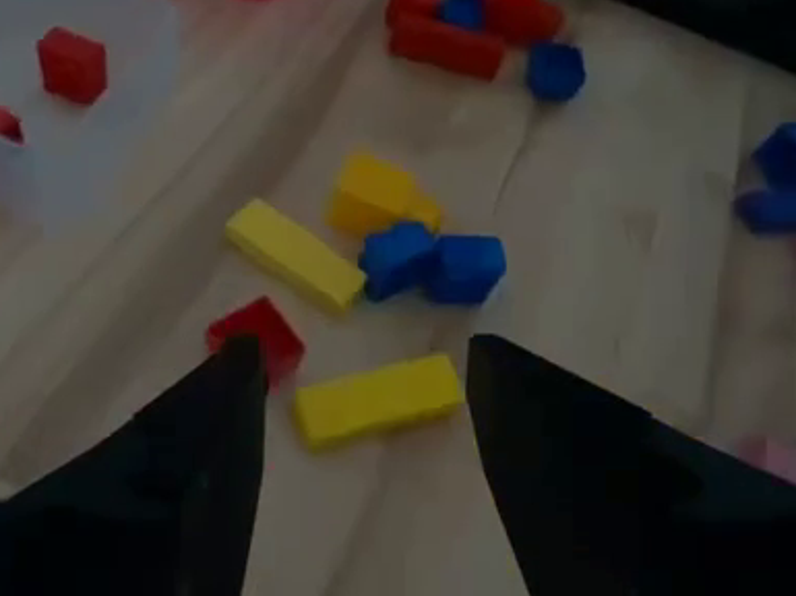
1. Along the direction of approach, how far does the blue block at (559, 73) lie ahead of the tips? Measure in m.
0.361 m
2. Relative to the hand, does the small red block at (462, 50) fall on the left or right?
right
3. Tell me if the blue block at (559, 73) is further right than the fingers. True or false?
true
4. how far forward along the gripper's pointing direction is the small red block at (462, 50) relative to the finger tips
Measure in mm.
370 mm
